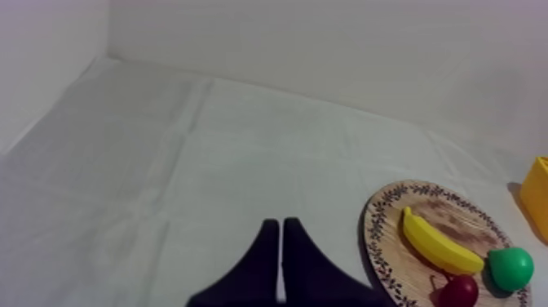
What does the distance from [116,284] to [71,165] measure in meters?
0.191

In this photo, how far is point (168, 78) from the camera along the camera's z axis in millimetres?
607

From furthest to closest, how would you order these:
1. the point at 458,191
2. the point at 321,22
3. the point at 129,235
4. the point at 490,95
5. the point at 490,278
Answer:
the point at 490,95 → the point at 321,22 → the point at 458,191 → the point at 490,278 → the point at 129,235

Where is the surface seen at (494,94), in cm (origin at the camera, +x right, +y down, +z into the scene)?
(59.9, -16.8, 69.1)

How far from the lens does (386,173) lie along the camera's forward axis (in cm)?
52.6

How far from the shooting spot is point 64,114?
17.07 inches

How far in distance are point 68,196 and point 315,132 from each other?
0.421 m

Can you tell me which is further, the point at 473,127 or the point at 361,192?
the point at 473,127

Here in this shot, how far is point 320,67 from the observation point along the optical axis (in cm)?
66.1

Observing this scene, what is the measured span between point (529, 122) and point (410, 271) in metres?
0.773

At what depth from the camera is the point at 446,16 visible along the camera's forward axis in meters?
0.589

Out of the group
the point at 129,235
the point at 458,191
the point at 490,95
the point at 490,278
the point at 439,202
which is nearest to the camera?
the point at 129,235

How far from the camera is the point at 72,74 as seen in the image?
1.651 feet

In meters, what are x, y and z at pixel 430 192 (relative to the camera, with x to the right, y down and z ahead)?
(0.272, 0.063, 0.500)

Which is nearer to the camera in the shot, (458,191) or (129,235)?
(129,235)

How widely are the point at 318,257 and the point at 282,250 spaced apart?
0.020 meters

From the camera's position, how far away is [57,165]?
34.9 centimetres

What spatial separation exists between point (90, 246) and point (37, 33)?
1.125ft

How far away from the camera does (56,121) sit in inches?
16.42

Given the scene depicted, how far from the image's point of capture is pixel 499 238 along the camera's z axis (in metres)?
0.449

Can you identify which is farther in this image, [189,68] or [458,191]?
[189,68]

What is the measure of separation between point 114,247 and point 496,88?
2.967 ft

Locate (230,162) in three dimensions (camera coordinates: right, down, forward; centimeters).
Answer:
(-6.2, 1.0, 44.5)
